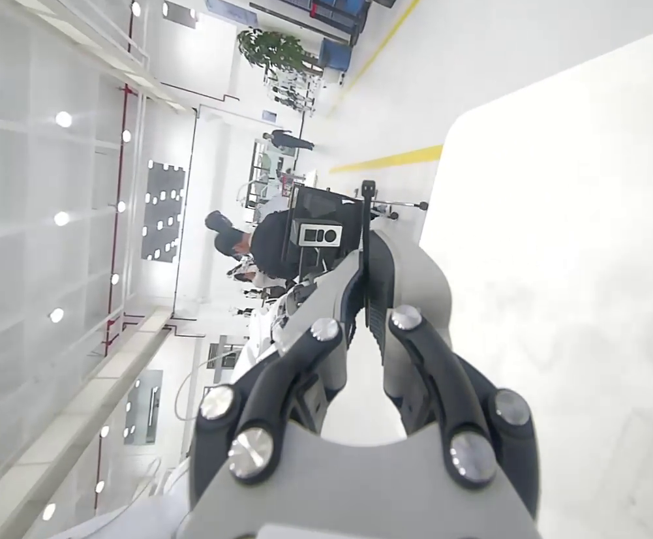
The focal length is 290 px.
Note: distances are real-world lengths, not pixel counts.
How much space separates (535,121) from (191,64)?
7.11 meters

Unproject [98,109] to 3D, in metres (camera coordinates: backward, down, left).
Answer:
(-5.497, -2.848, 3.937)

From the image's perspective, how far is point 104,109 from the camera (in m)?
5.61

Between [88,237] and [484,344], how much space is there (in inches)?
277.69

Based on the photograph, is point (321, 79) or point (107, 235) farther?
point (107, 235)

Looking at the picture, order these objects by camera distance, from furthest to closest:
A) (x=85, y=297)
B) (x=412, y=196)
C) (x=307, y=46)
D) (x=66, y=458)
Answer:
1. (x=85, y=297)
2. (x=66, y=458)
3. (x=307, y=46)
4. (x=412, y=196)

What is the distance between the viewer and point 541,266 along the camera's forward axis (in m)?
0.29

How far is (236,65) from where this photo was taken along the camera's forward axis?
18.792 feet

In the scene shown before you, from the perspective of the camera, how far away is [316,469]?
0.201ft

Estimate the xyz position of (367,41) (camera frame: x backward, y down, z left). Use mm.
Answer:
(-3783, -3202, -588)

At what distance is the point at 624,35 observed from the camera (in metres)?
0.75

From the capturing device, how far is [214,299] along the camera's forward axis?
715.7cm

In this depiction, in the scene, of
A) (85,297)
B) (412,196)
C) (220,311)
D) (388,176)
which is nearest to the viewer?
(412,196)

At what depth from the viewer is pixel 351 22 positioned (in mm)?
4016

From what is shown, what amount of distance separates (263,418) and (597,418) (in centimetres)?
30.6

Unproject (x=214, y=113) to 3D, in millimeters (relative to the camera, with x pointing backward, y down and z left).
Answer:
(-6054, -3222, 2224)

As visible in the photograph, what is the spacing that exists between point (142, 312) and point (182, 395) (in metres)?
2.04

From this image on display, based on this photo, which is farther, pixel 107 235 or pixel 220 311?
pixel 220 311

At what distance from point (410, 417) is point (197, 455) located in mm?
54

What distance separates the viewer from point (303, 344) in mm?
87

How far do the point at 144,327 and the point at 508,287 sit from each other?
7.93 meters

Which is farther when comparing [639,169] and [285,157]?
[285,157]

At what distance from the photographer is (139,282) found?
699.5cm
